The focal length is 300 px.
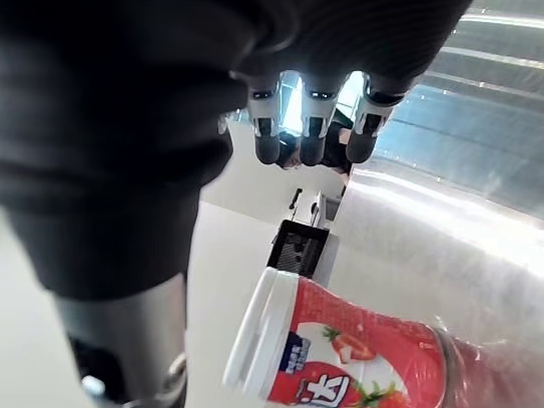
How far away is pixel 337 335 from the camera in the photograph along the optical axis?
0.153 meters

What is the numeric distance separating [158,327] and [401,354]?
5.51 inches

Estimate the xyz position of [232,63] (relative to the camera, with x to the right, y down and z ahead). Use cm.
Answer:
(-0.7, -2.6, 5.8)

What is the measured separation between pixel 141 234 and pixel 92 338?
0.029 metres

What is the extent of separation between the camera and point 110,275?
5.9cm

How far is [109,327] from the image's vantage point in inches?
2.52

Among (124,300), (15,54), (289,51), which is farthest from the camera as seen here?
(289,51)

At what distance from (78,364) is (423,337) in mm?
168

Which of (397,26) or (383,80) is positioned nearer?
(397,26)

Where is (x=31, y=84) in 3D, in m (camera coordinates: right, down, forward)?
(-0.034, -0.017, 0.043)

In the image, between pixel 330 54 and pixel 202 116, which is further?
pixel 330 54

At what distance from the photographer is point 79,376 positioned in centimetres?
7.1

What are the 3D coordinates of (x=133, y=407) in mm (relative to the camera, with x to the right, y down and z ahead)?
(-34, 51, 72)

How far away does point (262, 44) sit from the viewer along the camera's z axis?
6.6cm

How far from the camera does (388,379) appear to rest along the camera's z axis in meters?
0.153

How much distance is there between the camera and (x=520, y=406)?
0.170 m

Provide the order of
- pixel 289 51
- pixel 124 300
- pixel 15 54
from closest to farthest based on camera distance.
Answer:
pixel 15 54
pixel 124 300
pixel 289 51

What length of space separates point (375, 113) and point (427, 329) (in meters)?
0.126

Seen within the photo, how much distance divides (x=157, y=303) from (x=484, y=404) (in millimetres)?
205

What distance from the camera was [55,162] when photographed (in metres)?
0.048

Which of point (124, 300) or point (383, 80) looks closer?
point (124, 300)

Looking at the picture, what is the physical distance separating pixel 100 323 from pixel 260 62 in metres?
0.077

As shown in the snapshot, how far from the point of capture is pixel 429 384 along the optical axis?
0.156 m
